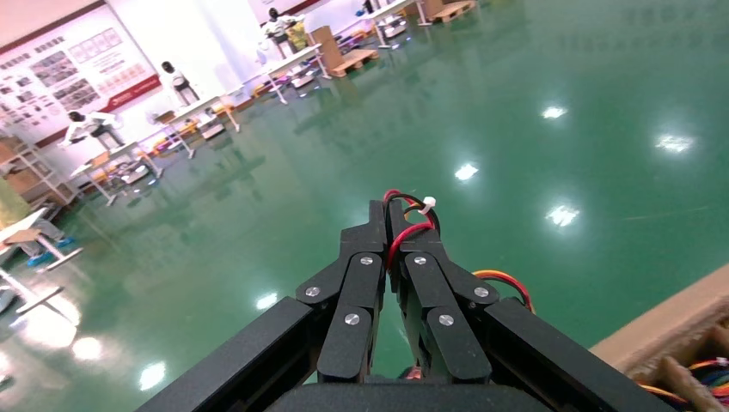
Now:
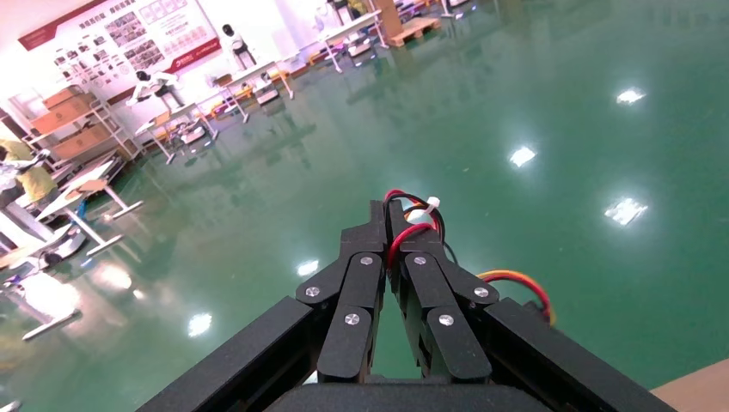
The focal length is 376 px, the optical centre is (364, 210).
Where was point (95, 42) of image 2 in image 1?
[19, 83]
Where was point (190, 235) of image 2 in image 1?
[138, 279]
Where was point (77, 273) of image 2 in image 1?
[6, 335]
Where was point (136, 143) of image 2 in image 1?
[71, 187]
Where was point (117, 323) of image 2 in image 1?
[56, 386]
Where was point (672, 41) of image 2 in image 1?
[580, 65]
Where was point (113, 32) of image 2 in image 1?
[40, 72]
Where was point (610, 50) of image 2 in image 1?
[531, 73]
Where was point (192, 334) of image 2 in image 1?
[144, 387]
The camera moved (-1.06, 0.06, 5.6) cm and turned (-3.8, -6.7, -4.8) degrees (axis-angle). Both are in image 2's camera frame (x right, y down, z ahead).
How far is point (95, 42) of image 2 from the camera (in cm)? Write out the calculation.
Match in image 1: (19, 83)
Lens distortion: small
Without the rotation = (19, 83) rotated by (3.8, 6.7, 4.8) degrees = (97, 43)
Parallax in x = 97 - 95 = 2 px, too small to triangulate
Depth by eye ~ 627.2 cm
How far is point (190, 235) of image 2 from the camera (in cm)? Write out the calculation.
Match in image 1: (138, 279)
Lens distortion: small
Without the rotation = (138, 279) rotated by (3.8, 6.7, 4.8) degrees = (192, 234)
Parallax in x = 192 - 190 = 2 px, too small to triangulate
Depth by eye ~ 358.4 cm
